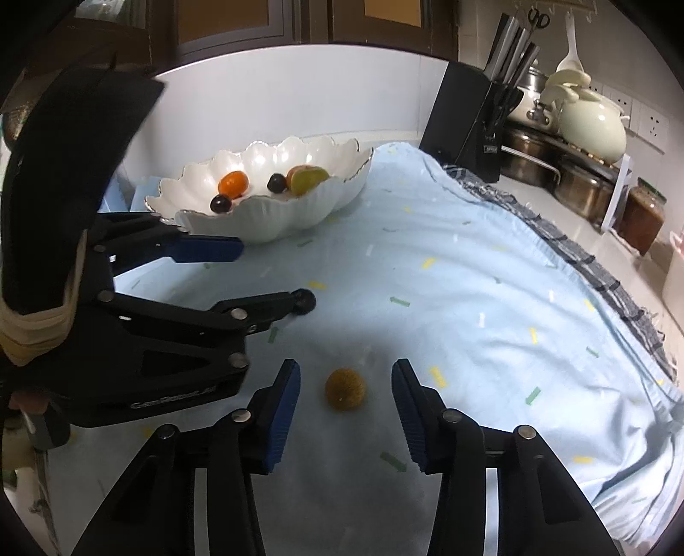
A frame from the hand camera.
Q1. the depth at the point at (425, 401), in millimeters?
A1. 85 mm

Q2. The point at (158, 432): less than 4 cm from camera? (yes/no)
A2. No

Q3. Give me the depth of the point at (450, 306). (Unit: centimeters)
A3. 19.0 cm

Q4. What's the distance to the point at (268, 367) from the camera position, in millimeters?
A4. 158 mm

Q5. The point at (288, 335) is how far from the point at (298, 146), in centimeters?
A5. 33.1 cm

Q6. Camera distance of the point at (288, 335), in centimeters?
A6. 17.6 cm

